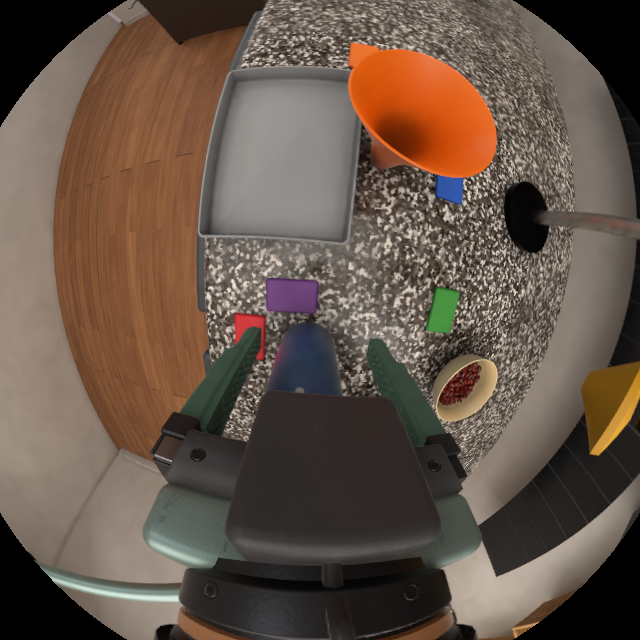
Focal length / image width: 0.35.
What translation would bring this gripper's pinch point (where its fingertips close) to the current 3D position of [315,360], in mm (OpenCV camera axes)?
(0, 17, 20)

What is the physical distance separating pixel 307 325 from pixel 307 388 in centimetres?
11.7

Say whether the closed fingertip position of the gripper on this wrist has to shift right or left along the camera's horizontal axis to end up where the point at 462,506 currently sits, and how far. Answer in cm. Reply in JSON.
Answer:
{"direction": "right", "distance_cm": 4.0}

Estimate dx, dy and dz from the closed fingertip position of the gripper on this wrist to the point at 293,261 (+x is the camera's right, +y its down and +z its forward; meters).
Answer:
(-0.026, -0.083, 0.078)

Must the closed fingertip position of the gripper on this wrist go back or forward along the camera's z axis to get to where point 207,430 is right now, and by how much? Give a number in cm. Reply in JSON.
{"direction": "back", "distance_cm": 9.8}

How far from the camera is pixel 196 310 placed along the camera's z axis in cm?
124.1

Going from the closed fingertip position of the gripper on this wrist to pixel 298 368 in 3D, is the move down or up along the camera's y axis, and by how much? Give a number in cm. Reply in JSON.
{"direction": "down", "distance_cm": 2.1}

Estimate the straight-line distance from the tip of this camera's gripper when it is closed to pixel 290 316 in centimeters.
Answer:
10.7

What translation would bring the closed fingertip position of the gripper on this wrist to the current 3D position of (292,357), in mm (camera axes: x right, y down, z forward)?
(-20, 15, 25)

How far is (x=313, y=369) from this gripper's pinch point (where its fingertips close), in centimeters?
2.3

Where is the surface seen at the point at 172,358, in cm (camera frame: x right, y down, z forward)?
(-105.6, 27.6, 135.8)

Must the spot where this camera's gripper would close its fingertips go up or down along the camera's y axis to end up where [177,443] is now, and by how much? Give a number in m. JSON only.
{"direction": "down", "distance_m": 0.024}

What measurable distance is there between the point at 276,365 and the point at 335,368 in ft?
0.175

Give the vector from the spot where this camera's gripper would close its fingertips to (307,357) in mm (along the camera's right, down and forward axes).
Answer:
(-7, 15, 23)

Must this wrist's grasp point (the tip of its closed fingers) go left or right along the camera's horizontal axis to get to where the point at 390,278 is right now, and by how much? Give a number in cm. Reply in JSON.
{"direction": "right", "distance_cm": 8.7}

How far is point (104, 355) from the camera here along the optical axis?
135.8 cm

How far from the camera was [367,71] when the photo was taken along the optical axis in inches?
3.20

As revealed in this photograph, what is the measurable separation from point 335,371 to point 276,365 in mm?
53

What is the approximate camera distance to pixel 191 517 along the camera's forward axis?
0.030 metres

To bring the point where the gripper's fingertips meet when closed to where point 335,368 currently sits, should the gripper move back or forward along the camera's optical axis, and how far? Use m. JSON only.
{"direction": "forward", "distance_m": 0.033}
